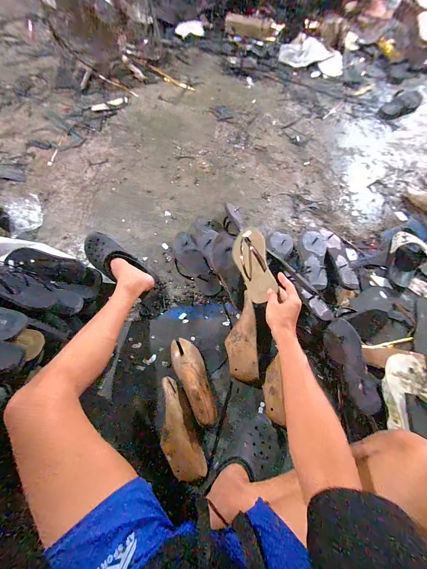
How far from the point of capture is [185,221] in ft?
2.907

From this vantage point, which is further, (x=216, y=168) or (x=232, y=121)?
(x=232, y=121)

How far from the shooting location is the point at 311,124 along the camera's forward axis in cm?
110.6

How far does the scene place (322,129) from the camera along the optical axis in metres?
1.092

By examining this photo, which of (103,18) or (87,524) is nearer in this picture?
(87,524)

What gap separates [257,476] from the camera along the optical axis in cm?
49.8

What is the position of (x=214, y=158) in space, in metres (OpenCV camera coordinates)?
(0.003, -0.522, 0.986)

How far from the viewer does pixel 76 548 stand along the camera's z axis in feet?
1.120

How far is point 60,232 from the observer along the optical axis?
0.816 metres

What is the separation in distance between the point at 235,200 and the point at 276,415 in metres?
0.728

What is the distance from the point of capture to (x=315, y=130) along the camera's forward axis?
109.0cm

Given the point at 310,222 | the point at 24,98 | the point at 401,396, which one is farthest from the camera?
the point at 24,98

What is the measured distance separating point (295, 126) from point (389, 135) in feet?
1.385

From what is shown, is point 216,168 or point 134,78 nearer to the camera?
point 216,168

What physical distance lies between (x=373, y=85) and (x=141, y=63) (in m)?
1.168

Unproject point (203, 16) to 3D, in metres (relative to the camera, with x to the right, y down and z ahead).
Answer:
(-0.052, -1.416, 1.253)

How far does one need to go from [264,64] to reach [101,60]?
2.649 ft

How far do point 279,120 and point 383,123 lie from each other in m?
0.482

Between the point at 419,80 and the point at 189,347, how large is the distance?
5.582 feet

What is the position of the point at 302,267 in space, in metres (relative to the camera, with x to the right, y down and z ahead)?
(0.283, -0.055, 0.757)

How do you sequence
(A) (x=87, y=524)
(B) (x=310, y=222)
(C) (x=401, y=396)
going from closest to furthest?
(A) (x=87, y=524) < (C) (x=401, y=396) < (B) (x=310, y=222)

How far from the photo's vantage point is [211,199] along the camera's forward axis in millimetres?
918

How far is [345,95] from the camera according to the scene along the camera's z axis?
46.57 inches
